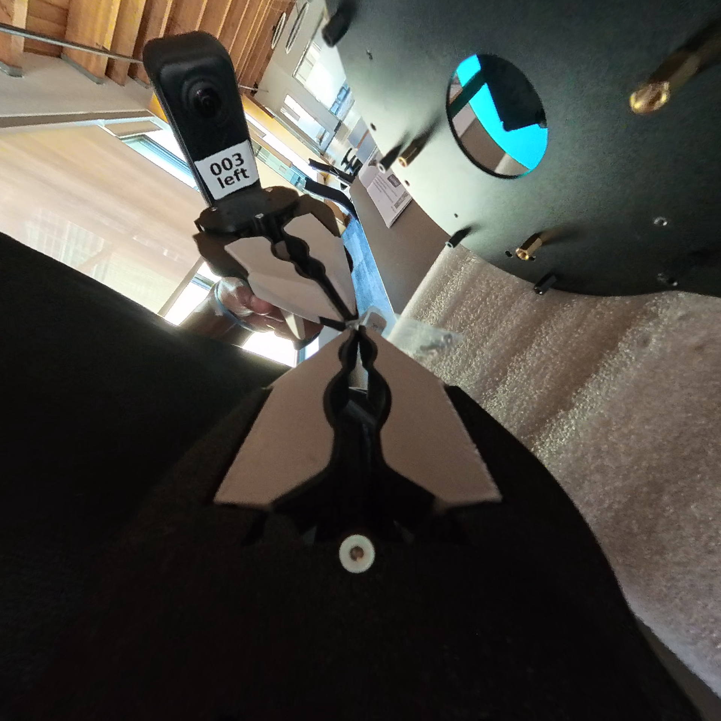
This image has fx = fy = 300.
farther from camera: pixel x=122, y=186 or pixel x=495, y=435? pixel x=122, y=186
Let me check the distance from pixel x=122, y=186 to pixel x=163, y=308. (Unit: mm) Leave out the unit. 1408
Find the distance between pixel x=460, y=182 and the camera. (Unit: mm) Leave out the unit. 136
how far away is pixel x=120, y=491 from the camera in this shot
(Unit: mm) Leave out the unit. 157
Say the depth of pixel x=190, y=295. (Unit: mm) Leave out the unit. 2474
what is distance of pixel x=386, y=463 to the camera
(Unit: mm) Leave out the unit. 72
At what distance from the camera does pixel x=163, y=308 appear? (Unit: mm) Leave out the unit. 1861
